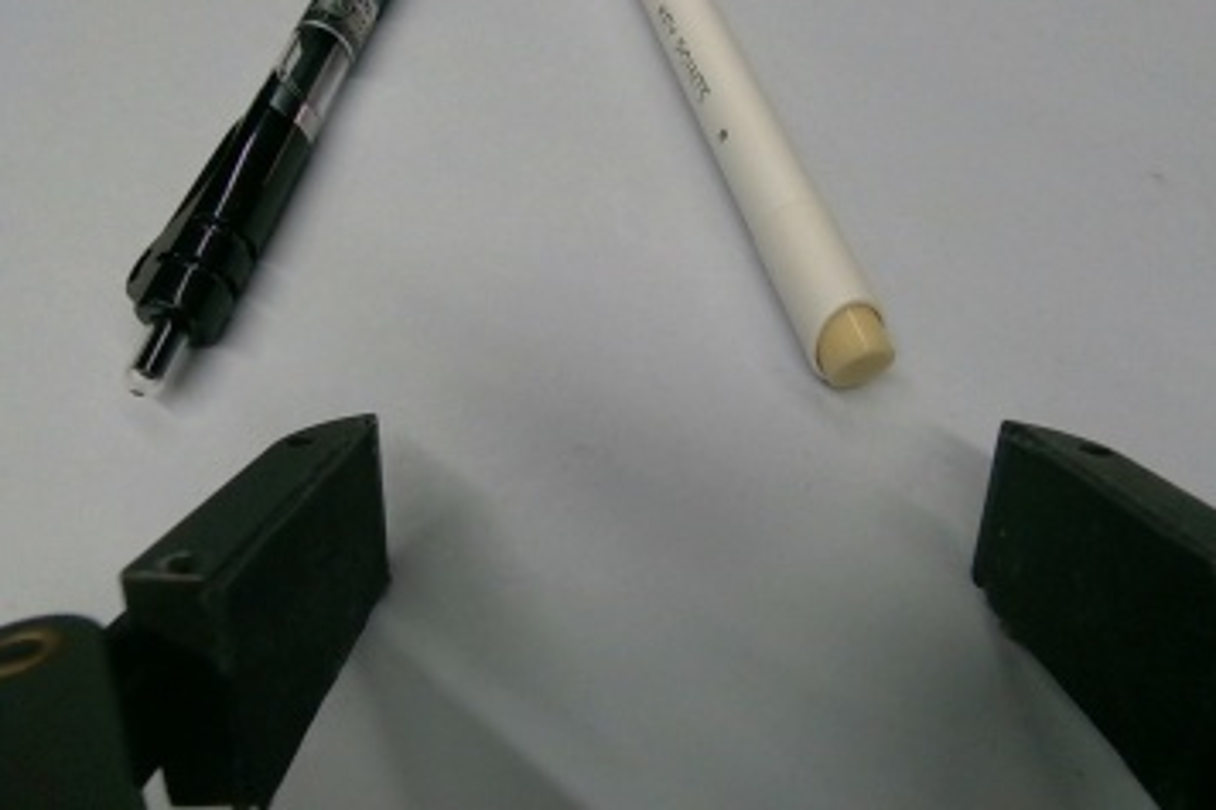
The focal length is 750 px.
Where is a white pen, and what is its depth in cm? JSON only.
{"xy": [831, 305], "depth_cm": 10.9}
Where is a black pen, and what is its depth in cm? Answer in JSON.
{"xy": [192, 271], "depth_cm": 11.5}
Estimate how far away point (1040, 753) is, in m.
0.091
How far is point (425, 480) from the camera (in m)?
0.109
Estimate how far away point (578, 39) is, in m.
0.156
